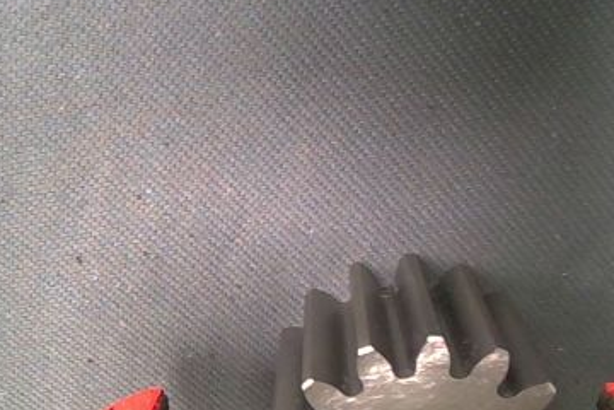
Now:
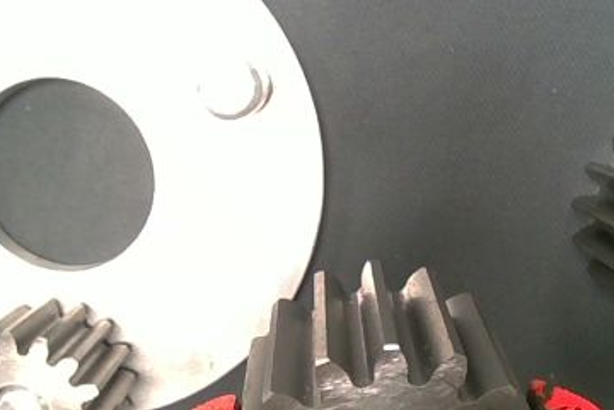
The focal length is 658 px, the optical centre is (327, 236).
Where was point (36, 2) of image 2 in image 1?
out of view
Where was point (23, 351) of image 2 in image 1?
out of view
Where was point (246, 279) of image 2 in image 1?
out of view
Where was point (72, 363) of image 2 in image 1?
out of view
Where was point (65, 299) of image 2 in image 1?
out of view
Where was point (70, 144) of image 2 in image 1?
out of view
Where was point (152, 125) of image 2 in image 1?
out of view
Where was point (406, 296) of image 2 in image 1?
on the gripper
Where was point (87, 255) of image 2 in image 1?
out of view
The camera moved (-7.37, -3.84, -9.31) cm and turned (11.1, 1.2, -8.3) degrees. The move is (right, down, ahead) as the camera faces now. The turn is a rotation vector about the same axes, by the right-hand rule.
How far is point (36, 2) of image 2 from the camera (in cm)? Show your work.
In image 1: out of view, so can't triangulate
Estimated depth ≈ 16.2 cm
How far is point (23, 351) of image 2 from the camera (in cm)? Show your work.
In image 1: out of view, so can't triangulate
Estimated depth ≈ 15.8 cm
